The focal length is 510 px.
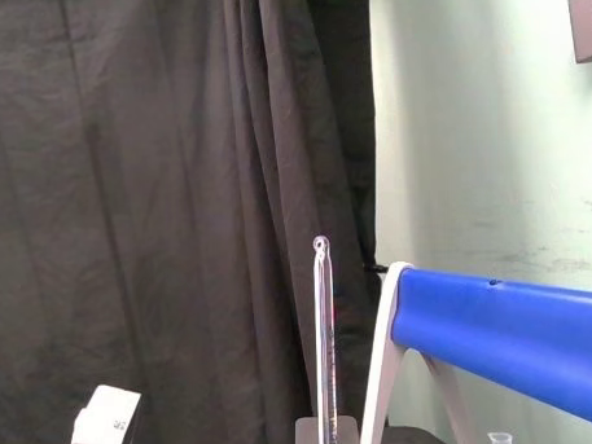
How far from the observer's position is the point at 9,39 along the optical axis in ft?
3.691

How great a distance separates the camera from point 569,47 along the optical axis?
0.734 meters

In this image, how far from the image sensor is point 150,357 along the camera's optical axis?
45.16 inches

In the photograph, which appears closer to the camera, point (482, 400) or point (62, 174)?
point (482, 400)

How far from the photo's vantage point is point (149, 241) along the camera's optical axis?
114.6cm

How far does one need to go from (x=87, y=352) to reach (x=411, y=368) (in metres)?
0.763

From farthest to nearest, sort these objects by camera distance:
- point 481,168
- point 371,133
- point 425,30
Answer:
point 371,133 > point 425,30 > point 481,168

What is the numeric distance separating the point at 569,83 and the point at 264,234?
1.851ft

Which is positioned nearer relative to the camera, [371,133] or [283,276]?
[283,276]

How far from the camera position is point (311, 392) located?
906 mm

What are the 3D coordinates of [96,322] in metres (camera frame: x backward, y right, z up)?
(-1.139, -0.451, -0.229)

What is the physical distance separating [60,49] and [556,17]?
0.976 meters

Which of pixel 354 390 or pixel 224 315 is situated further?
pixel 224 315

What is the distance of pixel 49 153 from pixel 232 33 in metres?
0.483

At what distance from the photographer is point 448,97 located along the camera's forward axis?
1.021 metres

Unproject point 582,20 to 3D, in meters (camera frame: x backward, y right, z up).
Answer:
(-0.664, 0.367, 0.259)

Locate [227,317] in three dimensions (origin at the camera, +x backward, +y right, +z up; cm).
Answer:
(-111.8, -15.2, -21.2)

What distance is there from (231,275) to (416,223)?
45.0 centimetres

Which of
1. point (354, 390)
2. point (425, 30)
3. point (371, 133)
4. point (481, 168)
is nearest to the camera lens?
point (354, 390)

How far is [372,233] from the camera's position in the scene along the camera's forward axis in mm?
1154

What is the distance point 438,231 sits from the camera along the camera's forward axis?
1.124 metres

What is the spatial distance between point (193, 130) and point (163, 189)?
0.490ft

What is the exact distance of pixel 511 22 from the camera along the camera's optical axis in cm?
83.7
